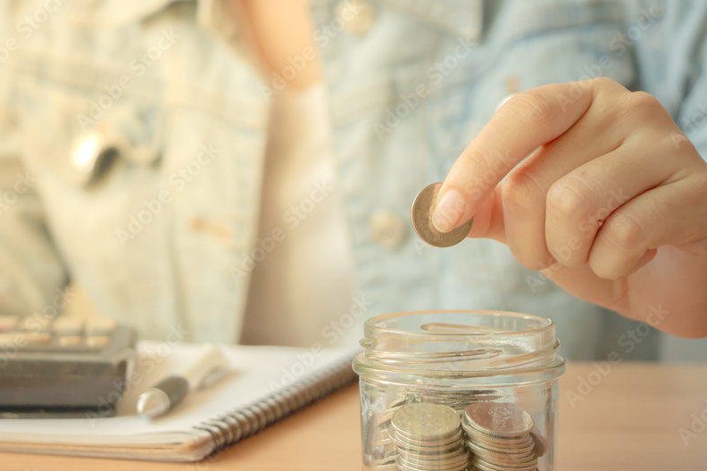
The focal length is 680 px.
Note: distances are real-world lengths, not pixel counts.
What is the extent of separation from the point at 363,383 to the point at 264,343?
0.74 meters

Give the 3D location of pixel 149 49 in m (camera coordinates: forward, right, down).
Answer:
(1.08, -0.32, -0.30)

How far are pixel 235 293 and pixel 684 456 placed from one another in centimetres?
71

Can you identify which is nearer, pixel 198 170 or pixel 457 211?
pixel 457 211

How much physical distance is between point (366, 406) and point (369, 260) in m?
0.60

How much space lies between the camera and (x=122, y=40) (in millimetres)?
1091

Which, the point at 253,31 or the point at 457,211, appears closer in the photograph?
the point at 457,211

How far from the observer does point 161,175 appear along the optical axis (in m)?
1.08

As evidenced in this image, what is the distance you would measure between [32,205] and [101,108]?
225 millimetres

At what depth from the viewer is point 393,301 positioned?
38.5 inches

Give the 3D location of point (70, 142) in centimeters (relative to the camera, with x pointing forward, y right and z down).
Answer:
(111, -46, -15)

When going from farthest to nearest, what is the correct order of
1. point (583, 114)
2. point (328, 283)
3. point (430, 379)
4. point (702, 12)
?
point (328, 283) > point (702, 12) > point (583, 114) > point (430, 379)

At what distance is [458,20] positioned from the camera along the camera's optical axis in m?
0.93

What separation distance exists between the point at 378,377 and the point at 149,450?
177 mm

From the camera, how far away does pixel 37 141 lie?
1.13 m

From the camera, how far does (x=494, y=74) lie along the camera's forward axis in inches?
37.1

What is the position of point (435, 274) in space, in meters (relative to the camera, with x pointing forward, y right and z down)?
(0.96, 0.12, 0.05)

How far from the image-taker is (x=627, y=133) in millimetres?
417

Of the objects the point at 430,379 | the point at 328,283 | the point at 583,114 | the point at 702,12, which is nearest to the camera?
the point at 430,379

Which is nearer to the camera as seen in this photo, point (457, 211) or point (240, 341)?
point (457, 211)

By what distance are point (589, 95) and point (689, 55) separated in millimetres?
544

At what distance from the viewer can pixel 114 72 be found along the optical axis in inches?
43.0

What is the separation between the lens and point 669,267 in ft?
1.56
